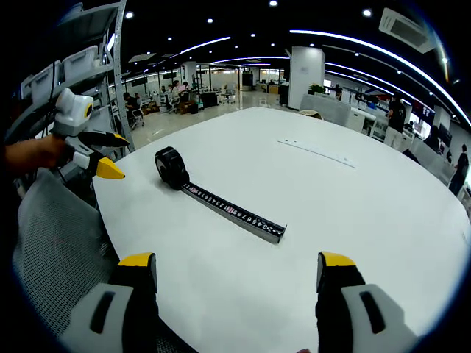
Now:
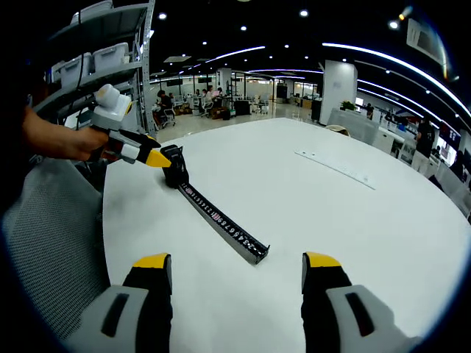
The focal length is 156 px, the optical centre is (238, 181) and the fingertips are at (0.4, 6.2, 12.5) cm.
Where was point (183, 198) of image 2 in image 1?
[189, 198]
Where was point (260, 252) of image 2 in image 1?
[279, 232]
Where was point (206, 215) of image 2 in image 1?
[220, 210]
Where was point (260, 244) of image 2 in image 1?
[278, 226]
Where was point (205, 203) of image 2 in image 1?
[215, 199]
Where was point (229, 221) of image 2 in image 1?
[244, 212]
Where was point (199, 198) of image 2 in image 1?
[207, 195]
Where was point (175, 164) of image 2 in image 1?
[176, 166]
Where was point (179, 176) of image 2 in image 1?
[180, 177]
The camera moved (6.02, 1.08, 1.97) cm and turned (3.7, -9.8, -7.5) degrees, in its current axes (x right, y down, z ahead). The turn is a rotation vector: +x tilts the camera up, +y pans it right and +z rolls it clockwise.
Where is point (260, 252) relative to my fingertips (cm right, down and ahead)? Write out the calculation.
In image 1: (279, 232)
Lens distortion: small
Corrected for the turn = (279, 232) rotated by (-3.7, 9.8, 7.5) degrees = (302, 254)
Disparity in x = 302 - 260 = 42 px
Pixels from centre = 302 - 238 = 64 px
Depth = (focal length * move right - pixels from centre * move ahead) / disparity = (156 * 6.02 - 64 * 1.97) / 42 = (939.12 - 126.08) / 42 = 813.04 / 42 = 19.4 cm
Right of the camera ≈ 3.0 cm
Down from the camera ≈ 9.5 cm
From the fingertips = (right, down, depth) - fingertips = (3.0, 9.5, 19.4) - (0.4, 6.2, 12.5) = (2.6, 3.3, 6.9) cm
Between the fingers? no
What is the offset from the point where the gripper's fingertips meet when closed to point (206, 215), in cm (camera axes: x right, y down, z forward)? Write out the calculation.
In image 1: (220, 210)
Lens distortion: small
Corrected for the turn = (220, 210) rotated by (-3.7, 9.8, 7.5) degrees = (242, 219)
Disparity in x = 242 - 206 = 36 px
Pixels from centre = 242 - 238 = 4 px
Depth = (focal length * move right - pixels from centre * move ahead) / disparity = (156 * 6.02 - 4 * 1.97) / 36 = (939.12 - 7.88) / 36 = 931.24 / 36 = 25.9 cm
Right of the camera ≈ -5.5 cm
Down from the camera ≈ 5.8 cm
From the fingertips = (right, down, depth) - fingertips = (-5.5, 5.8, 25.9) - (0.4, 6.2, 12.5) = (-5.9, -0.4, 13.4) cm
Between the fingers? no
